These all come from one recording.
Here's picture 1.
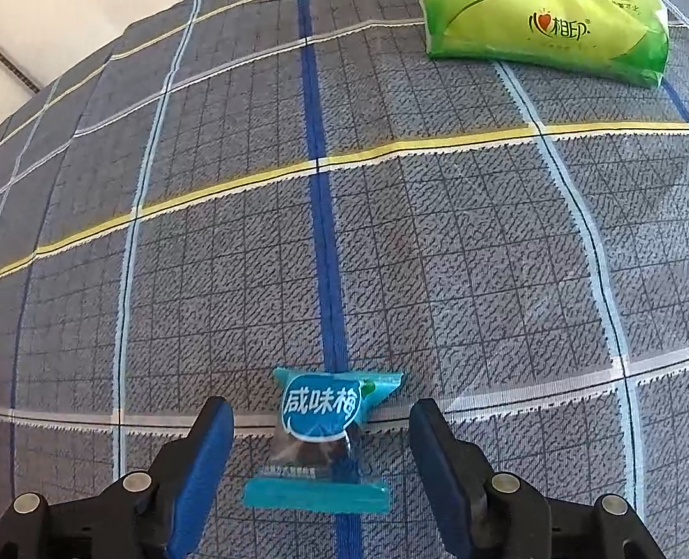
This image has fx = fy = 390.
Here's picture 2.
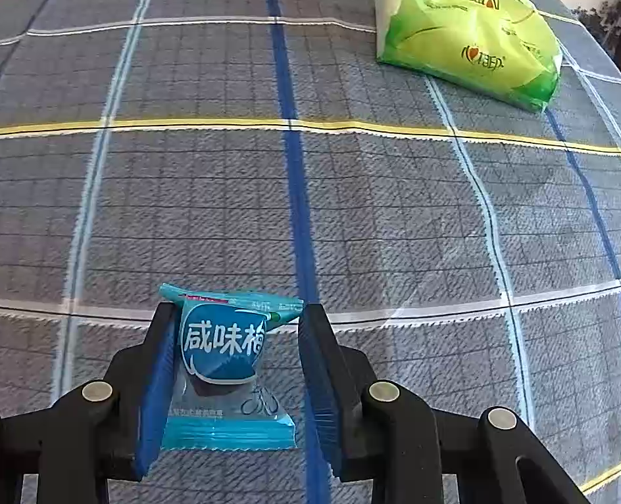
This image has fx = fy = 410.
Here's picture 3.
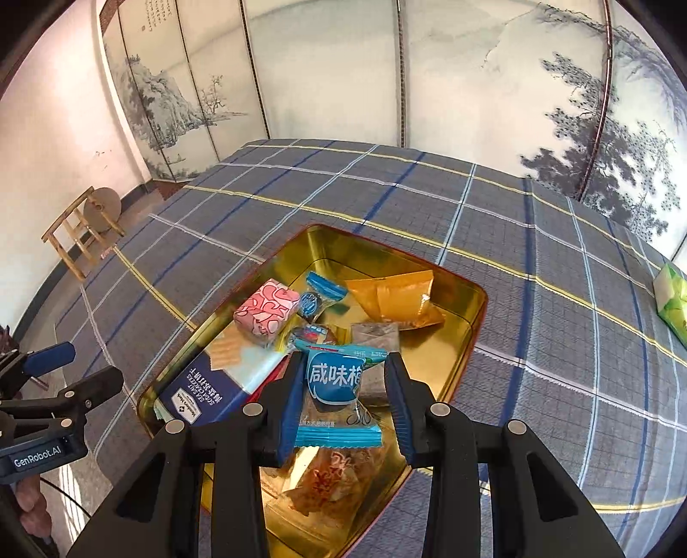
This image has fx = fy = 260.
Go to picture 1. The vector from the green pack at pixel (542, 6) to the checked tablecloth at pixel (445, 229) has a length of 12 cm.
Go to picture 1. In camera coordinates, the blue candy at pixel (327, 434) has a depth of 11 cm.
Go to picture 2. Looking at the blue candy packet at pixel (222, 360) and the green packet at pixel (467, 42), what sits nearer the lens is the blue candy packet.
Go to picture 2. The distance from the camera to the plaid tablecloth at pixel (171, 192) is 19 cm.
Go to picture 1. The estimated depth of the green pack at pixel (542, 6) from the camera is 13 cm.
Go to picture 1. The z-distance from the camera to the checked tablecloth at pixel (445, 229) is 14 cm.
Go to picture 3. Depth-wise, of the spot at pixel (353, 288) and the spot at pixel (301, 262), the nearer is the spot at pixel (353, 288).
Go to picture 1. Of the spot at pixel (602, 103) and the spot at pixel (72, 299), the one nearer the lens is the spot at pixel (602, 103).
